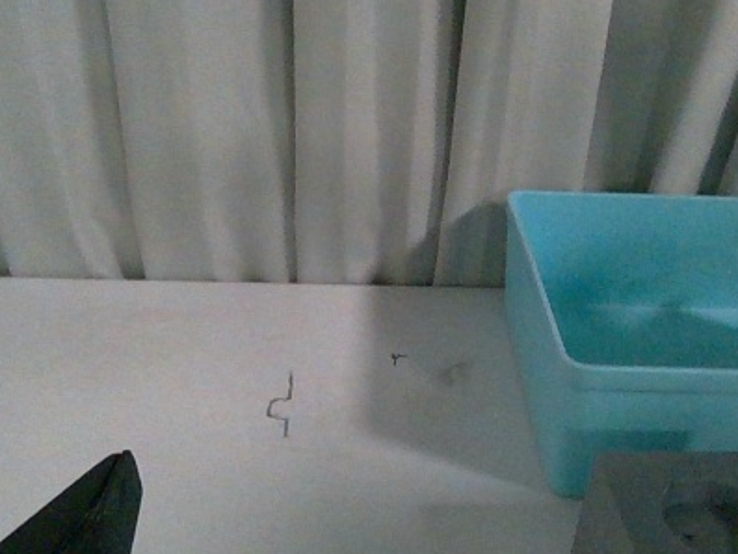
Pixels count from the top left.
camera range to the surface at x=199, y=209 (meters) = 0.616
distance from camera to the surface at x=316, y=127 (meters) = 0.572
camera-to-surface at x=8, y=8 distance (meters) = 0.524
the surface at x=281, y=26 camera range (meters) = 0.551
